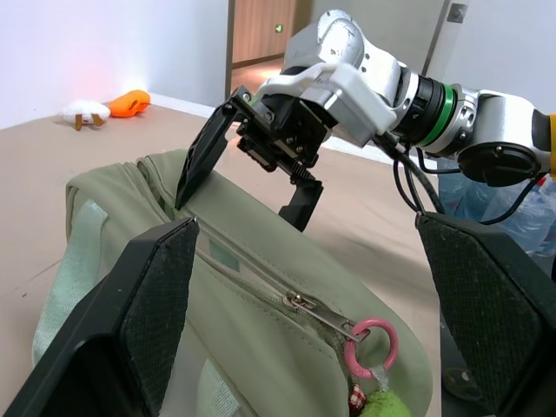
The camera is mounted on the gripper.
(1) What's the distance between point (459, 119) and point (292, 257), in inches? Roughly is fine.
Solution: 9 inches.
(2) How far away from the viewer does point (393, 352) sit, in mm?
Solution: 156 millimeters.
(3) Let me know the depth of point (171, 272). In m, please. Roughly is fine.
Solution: 0.08 meters.
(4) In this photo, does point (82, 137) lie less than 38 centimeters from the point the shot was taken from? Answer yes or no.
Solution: No.
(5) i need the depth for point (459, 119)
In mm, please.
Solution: 298 millimeters.
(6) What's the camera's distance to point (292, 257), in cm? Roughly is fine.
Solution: 18 centimeters.
